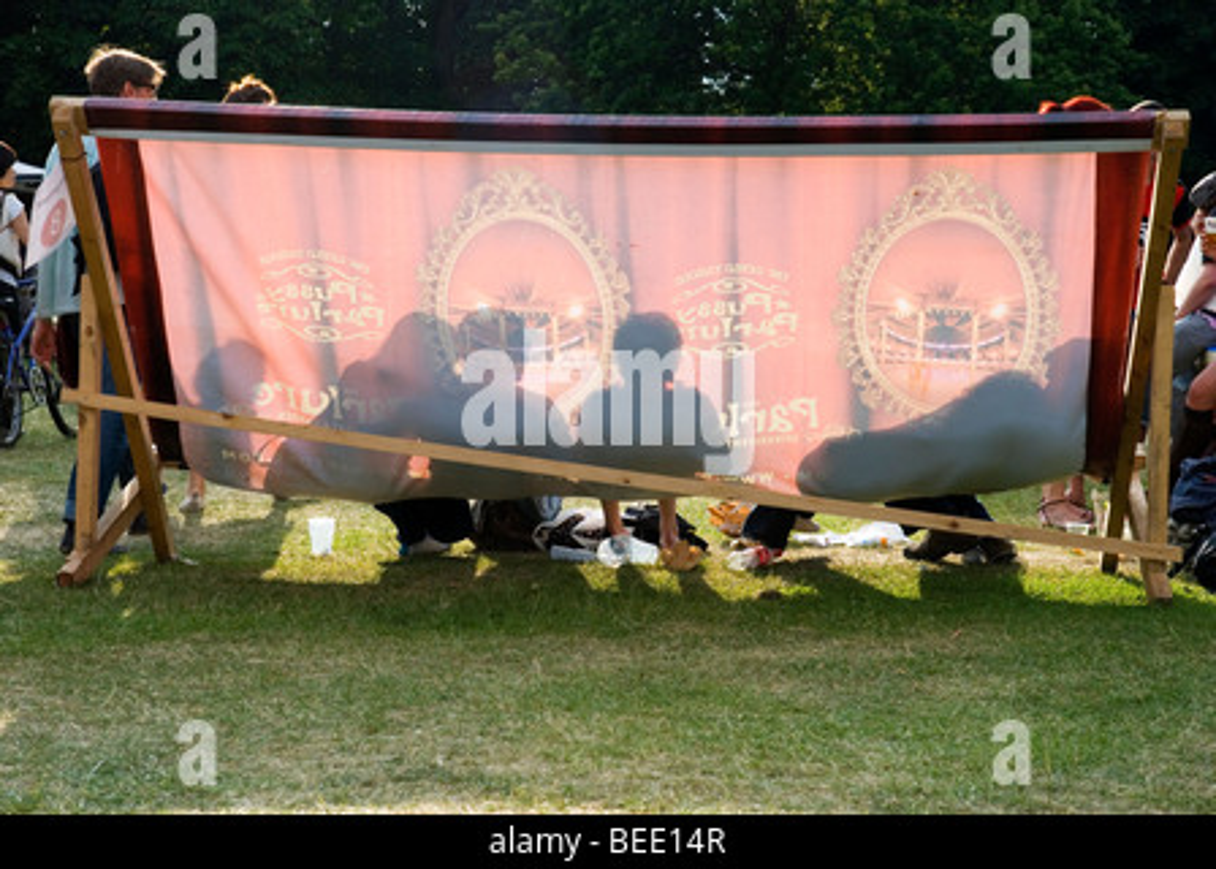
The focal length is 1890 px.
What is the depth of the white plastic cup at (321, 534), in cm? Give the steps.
Endpoints: (321, 517), (321, 556)
True size ≈ 16.1 cm
Size in the image = 556 - 517 = 39 px
Depth = focal length · true size / size in the image = 1890 · 16.1 / 39 = 780.2 cm
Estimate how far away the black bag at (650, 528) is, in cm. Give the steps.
Endpoints: (623, 520), (709, 545)
True size ≈ 36.8 cm
Size in the image = √((709 - 623)² + (545 - 520)²) = 90 px
Depth = focal length · true size / size in the image = 1890 · 36.8 / 90 = 772.8 cm
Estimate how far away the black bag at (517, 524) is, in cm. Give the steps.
Endpoints: (472, 508), (562, 508)
True size ≈ 36.8 cm
Size in the image = 562 - 472 = 90 px
Depth = focal length · true size / size in the image = 1890 · 36.8 / 90 = 772.8 cm
